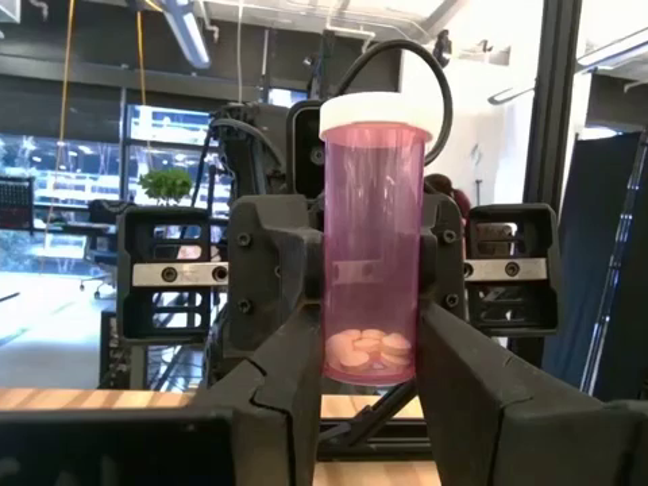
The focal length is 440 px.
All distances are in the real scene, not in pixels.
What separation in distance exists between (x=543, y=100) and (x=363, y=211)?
1.766 ft

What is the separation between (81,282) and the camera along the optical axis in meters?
3.952

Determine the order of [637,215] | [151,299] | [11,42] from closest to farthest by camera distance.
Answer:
[151,299], [637,215], [11,42]

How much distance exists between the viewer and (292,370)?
0.070 meters

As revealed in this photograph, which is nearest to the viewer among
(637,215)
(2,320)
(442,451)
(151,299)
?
(442,451)

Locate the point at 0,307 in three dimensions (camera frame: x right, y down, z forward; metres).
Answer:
(-2.654, 0.526, 3.542)

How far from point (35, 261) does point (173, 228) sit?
14.581 ft

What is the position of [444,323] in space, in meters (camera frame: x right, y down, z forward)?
(0.025, 0.017, 0.091)

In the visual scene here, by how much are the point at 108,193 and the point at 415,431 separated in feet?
13.300

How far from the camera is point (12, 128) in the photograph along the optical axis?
3790 millimetres

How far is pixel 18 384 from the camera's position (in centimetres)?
232.8

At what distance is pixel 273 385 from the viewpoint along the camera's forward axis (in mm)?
65

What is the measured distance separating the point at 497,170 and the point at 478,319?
4.895 m

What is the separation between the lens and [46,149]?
3854 millimetres

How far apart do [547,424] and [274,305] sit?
4.86 inches

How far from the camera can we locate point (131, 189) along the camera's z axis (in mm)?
4024

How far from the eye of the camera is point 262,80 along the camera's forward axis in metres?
4.298

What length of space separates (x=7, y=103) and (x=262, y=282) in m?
4.687

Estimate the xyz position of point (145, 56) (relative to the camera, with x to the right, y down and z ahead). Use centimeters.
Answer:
(-162.0, -169.3, 394.3)

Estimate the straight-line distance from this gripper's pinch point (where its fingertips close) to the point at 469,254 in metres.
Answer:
0.102

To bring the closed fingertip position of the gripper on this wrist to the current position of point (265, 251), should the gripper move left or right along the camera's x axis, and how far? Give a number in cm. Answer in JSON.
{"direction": "left", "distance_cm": 3.2}

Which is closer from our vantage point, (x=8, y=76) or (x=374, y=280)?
(x=374, y=280)

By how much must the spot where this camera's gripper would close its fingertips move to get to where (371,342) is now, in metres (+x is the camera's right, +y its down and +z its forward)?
(0.000, 0.001, -0.017)

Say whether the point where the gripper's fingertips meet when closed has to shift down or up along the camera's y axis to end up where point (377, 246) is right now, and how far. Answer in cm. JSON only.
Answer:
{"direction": "up", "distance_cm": 1.9}

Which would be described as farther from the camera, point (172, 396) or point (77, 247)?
point (77, 247)

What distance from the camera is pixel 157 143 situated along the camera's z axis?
404.2cm

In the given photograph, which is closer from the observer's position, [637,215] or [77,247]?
[637,215]
